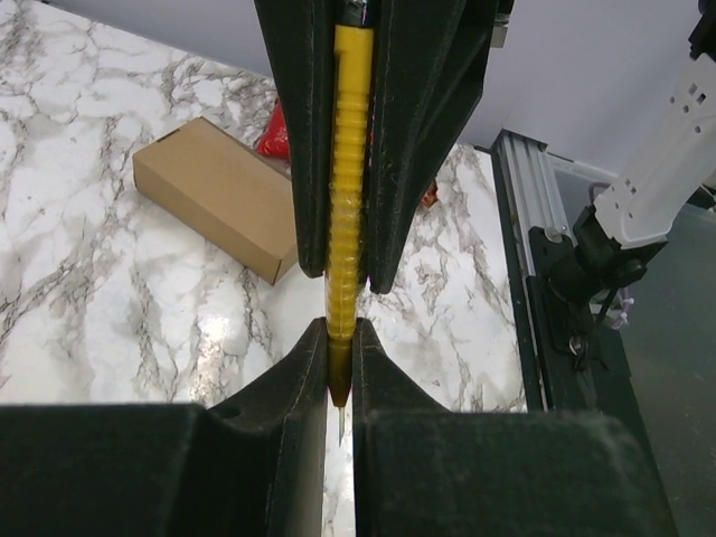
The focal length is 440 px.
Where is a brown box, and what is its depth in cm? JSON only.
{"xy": [197, 172], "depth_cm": 43.5}
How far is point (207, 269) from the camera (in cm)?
44.0
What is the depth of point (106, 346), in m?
0.370
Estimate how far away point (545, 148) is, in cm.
78.1
